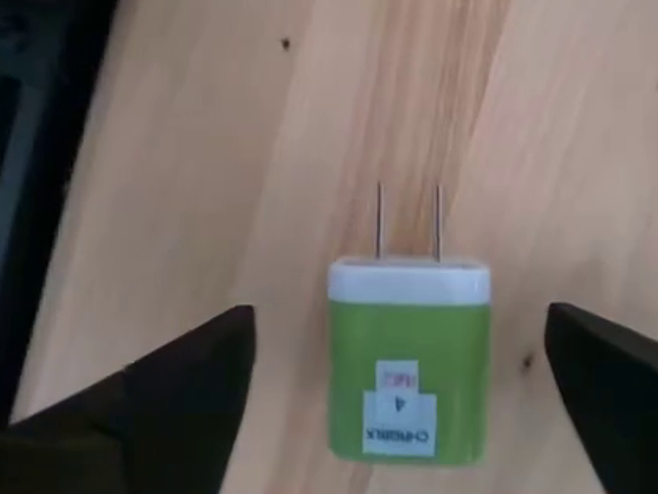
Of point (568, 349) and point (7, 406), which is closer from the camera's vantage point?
point (568, 349)

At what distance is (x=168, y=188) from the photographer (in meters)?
0.132

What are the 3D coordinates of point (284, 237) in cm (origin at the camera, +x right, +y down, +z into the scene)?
(-1.1, -0.2, 12.9)

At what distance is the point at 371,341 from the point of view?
0.312ft

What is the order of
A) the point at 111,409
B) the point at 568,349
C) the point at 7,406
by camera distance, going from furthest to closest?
1. the point at 7,406
2. the point at 568,349
3. the point at 111,409

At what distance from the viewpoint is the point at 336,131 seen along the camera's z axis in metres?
0.126

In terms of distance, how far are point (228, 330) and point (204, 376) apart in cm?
1.3

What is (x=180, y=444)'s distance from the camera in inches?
2.91

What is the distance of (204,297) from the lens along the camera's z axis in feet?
0.434

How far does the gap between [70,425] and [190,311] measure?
2.84 inches

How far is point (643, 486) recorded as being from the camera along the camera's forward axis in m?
0.074

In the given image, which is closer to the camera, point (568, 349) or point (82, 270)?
point (568, 349)

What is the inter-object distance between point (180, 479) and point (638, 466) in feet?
0.224

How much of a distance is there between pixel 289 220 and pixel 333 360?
0.139 feet

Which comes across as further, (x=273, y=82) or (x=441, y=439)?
(x=273, y=82)

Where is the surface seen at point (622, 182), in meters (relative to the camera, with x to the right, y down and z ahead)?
(0.071, -0.016, 0.119)

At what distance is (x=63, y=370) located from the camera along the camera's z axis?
138 millimetres

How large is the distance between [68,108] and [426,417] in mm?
113

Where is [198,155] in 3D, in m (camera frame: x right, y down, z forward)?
(-0.033, -0.023, 0.130)

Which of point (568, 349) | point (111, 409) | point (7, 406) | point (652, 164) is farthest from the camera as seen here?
point (7, 406)

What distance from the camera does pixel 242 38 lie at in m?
0.127

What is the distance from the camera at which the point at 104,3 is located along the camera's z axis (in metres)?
0.129

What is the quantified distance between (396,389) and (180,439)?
40mm
